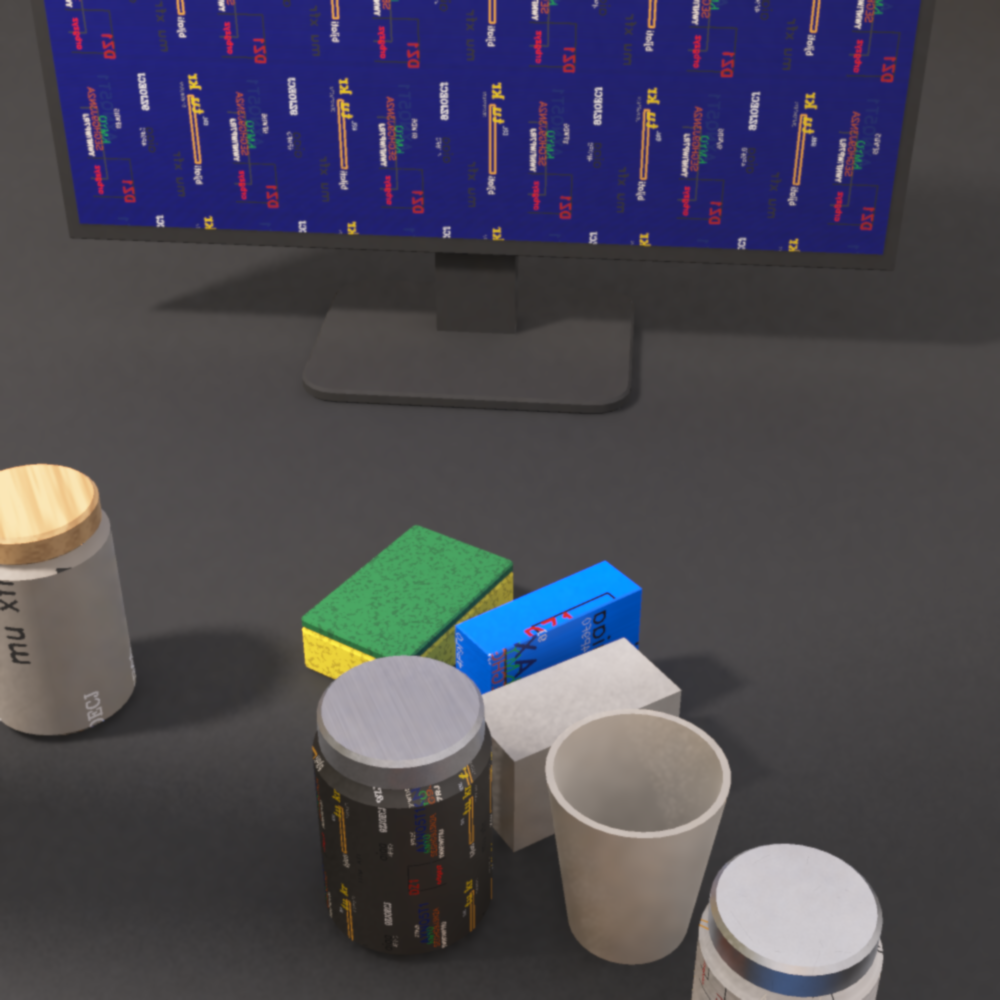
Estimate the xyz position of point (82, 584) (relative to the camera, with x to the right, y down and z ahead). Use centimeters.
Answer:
(-19.1, 3.9, 70.9)

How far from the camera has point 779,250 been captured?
1019 mm

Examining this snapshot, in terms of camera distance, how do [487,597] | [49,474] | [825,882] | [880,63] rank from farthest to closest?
[880,63]
[487,597]
[49,474]
[825,882]

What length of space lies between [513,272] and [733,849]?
0.489 metres

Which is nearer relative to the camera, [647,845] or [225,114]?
[647,845]

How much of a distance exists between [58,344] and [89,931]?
544 millimetres

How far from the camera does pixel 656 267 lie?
3.924 ft

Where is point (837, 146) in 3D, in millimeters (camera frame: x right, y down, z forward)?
(213, -223, 976)

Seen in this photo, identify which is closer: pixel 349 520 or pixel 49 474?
pixel 49 474

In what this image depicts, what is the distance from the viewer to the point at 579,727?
0.632 metres

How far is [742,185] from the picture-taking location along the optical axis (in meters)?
0.996

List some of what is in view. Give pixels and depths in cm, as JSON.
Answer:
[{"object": "jar", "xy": [404, 804], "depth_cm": 58.8}]

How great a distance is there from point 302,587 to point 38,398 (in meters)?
0.287

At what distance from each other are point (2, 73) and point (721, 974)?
1343mm

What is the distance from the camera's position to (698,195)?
1.002 m

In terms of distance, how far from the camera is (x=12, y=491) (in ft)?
2.350

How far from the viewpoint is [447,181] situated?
1.013m

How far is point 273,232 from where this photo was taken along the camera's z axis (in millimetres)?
1045
